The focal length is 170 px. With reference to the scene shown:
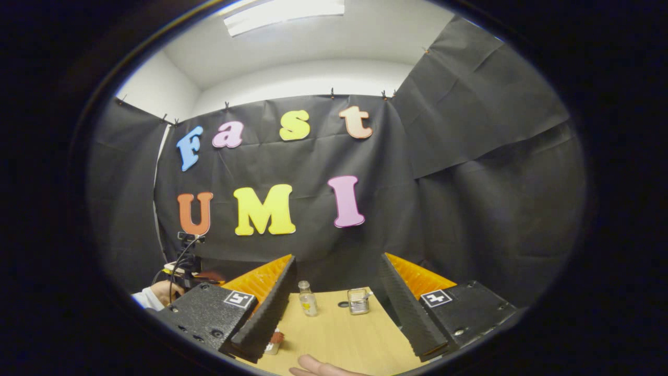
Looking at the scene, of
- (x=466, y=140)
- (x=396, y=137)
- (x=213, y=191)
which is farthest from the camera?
(x=396, y=137)

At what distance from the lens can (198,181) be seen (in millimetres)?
799

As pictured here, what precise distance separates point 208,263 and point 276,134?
103.3 centimetres

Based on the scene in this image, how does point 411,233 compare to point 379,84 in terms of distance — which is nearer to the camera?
point 411,233

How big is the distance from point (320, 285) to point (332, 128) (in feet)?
3.487

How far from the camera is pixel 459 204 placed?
59.6 cm

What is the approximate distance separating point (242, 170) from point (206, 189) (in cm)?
28.8

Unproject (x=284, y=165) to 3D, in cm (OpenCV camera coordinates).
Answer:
(-29.1, -17.4, 91.7)

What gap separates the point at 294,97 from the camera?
101.7 cm

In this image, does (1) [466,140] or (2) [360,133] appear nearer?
(1) [466,140]

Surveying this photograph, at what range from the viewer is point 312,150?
0.957 meters

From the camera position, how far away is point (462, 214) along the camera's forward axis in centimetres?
57.9

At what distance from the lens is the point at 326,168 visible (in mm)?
928

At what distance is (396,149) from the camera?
3.205 feet

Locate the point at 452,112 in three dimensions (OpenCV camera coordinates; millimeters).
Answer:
(535, -414, 537)

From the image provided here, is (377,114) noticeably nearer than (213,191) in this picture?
No

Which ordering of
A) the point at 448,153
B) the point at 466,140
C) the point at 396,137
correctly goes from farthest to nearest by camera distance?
the point at 396,137 > the point at 448,153 > the point at 466,140

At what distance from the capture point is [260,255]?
79.0 centimetres

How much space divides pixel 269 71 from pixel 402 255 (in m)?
2.202

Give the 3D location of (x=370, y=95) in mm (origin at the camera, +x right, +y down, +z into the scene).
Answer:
(280, -856, 1081)

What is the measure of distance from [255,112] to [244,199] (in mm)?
695

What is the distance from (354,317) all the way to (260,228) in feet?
2.238

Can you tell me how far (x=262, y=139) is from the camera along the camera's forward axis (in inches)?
36.73
